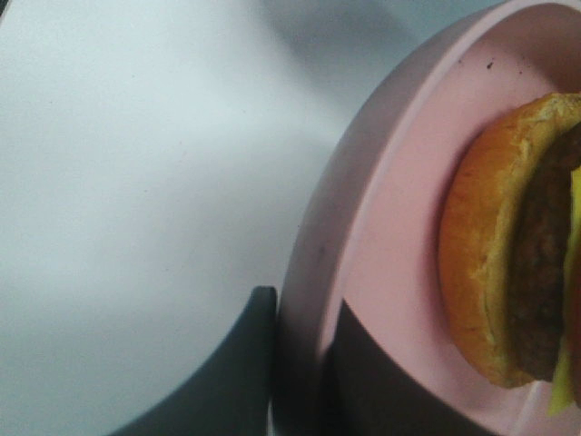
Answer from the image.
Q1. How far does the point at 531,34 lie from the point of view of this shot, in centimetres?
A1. 13.4 centimetres.

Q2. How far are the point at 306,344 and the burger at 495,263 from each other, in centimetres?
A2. 7.2 centimetres.

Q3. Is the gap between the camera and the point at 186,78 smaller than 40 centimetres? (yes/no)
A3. Yes.

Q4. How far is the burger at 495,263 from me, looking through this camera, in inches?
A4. 5.1 inches.

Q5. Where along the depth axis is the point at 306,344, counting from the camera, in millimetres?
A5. 85 millimetres.

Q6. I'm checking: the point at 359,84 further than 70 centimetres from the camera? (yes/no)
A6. No.

